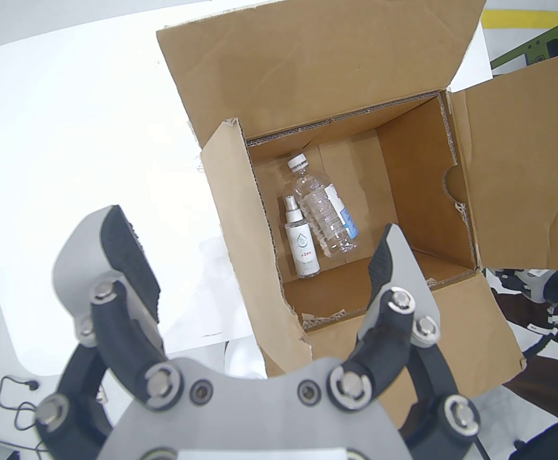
The range from the camera to the box at (420, 187) is 39.8 cm.
The range from the camera to the spray bottle at (302, 243) is 42.2 cm.
The range from the camera to the surface at (440, 232) is 38.7 cm.
The range from the camera to the surface at (50, 11) is 81.3 cm.
The range from the camera to the surface at (484, 252) is 33.7 cm.
The range from the camera to the surface at (23, 415) is 96.8 cm.
Of the surface at (90, 2) and the surface at (23, 250), the camera is closer to the surface at (23, 250).
